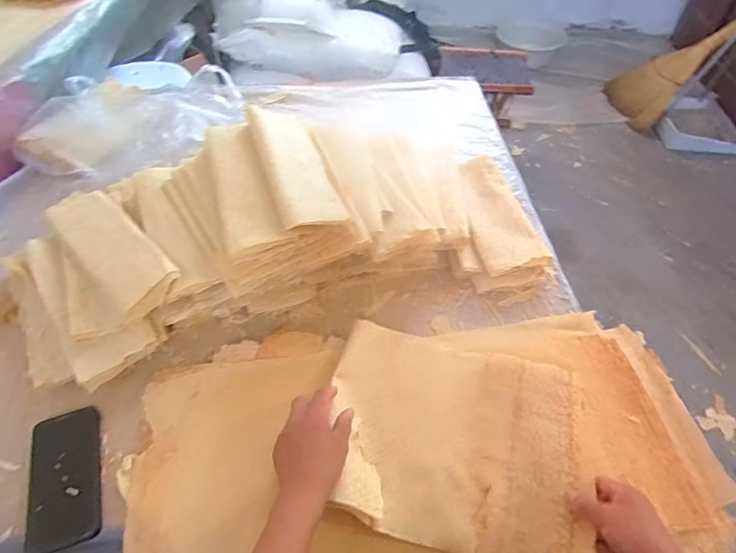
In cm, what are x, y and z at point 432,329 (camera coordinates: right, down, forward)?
(9.8, 8.1, 71.7)

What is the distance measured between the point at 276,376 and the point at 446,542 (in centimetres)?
29.5

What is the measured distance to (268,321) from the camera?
0.730 m

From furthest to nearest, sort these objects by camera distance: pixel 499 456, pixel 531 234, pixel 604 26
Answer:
pixel 604 26 > pixel 531 234 > pixel 499 456

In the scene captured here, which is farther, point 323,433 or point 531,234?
point 531,234

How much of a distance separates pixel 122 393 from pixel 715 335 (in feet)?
4.729

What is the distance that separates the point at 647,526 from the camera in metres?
0.453

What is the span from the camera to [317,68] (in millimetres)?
1835

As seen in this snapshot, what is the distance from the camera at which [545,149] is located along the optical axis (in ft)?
6.039

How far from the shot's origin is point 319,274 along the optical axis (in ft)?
2.482

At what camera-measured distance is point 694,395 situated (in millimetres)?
1198

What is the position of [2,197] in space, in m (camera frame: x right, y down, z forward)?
(-0.686, -0.149, 0.883)

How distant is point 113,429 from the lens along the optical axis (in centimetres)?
61.2

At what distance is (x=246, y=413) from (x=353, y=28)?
167.4 cm

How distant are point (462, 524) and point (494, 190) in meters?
0.558

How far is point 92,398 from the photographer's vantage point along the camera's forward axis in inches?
24.95

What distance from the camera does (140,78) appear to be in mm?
1344

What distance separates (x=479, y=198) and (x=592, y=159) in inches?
47.65

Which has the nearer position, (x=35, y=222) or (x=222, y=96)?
(x=35, y=222)

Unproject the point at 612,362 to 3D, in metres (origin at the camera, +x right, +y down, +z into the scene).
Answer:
(0.352, 0.124, 0.675)

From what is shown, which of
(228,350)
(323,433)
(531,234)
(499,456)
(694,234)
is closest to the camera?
(323,433)

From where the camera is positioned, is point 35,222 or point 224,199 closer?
point 224,199

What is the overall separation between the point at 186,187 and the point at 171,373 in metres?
0.295
